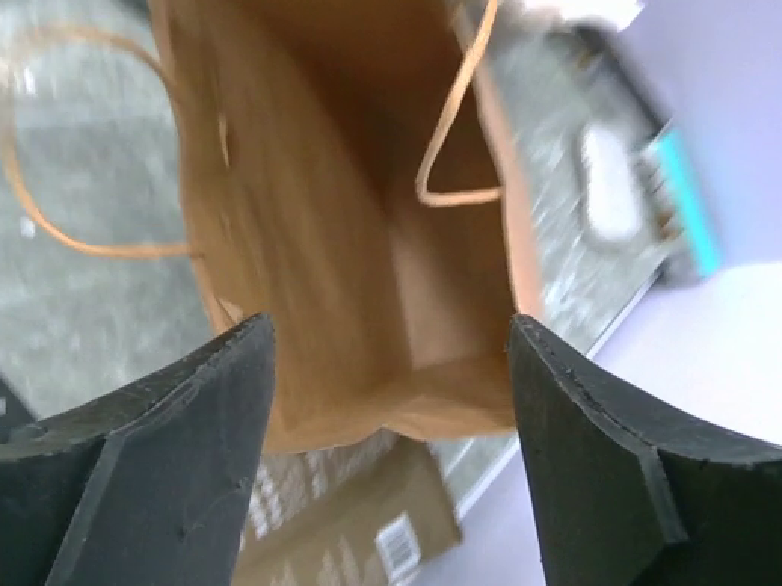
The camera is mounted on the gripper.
- Quick one: fingertip distance to the paper bag at pixel (311, 59) (mm)?
- Approximately 327 mm
